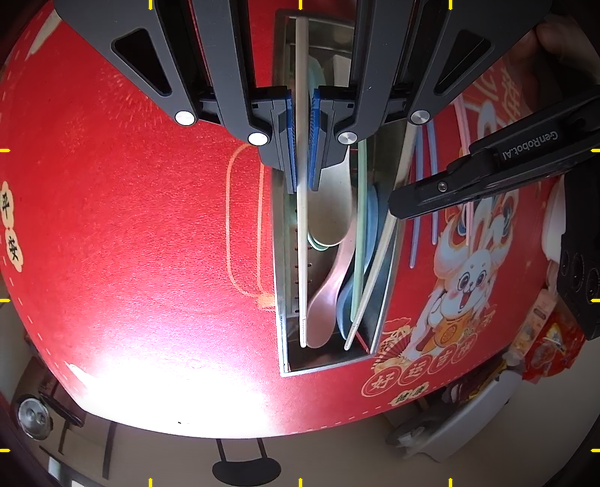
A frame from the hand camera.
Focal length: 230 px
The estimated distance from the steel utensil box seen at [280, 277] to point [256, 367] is 15.1 cm.
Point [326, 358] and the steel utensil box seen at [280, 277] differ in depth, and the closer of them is the steel utensil box seen at [280, 277].
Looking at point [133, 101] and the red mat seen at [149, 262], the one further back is the red mat seen at [149, 262].
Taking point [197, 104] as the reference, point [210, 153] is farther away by 8.8 cm.
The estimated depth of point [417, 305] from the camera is 25.8 cm.
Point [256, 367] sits 23.0 cm from the camera.
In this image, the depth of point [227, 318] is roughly 19.9 cm.
